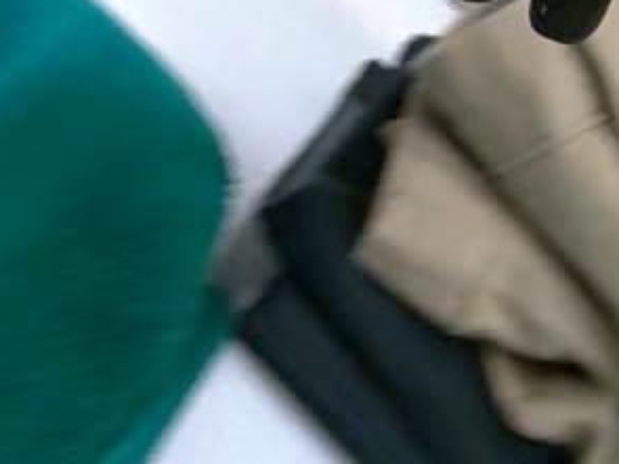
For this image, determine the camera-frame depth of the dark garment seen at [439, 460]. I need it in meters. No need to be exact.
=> About 0.25 m.
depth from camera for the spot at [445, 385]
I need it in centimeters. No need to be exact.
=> About 24 cm.
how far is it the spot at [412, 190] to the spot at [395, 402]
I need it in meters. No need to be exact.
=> About 0.06 m.
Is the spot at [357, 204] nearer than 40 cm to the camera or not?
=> Yes.
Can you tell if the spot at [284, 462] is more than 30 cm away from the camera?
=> No.
